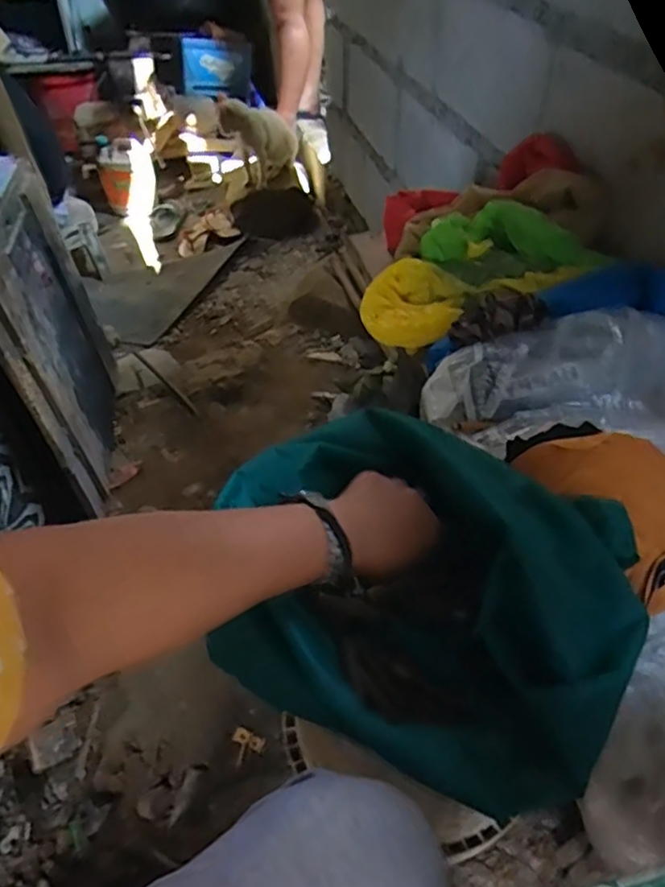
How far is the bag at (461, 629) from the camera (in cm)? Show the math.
Opposite edges: (214, 503), (633, 672)
Real span ≈ 36.3 cm
Span in pixels = √((633 − 214)² + (672 − 503)²) = 452 px
Focal length ≈ 640 px
Depth = focal length × real span ÷ span in pixels = 640 × 36.3 ÷ 452 = 51.4 cm
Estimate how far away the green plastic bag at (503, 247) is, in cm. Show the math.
Opposite edges: (420, 247), (610, 262)
Real span ≈ 24.5 cm
Span in pixels = √((610 − 420)² + (262 − 247)²) = 191 px
Depth = focal length × real span ÷ span in pixels = 640 × 24.5 ÷ 191 = 82.1 cm
